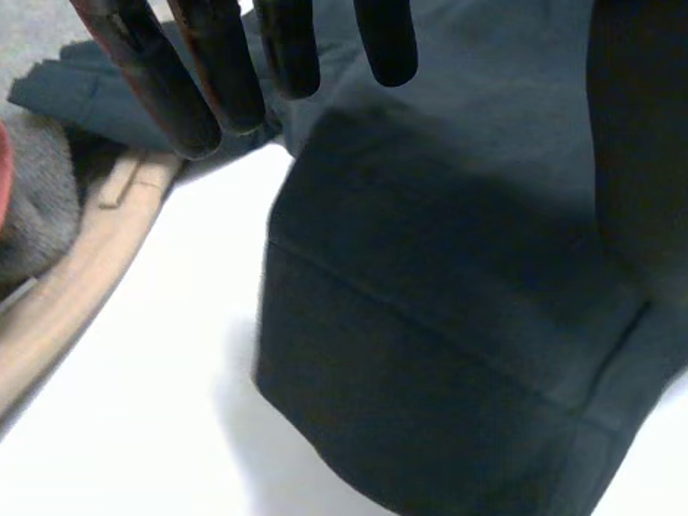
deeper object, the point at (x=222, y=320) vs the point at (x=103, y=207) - the point at (x=103, y=207)
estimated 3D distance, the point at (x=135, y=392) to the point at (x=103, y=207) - 4.7 inches
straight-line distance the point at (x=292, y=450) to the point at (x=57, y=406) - 4.0 inches
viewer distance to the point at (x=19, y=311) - 10.6 inches
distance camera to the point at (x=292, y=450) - 7.9 inches
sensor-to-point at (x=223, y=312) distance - 9.8 inches
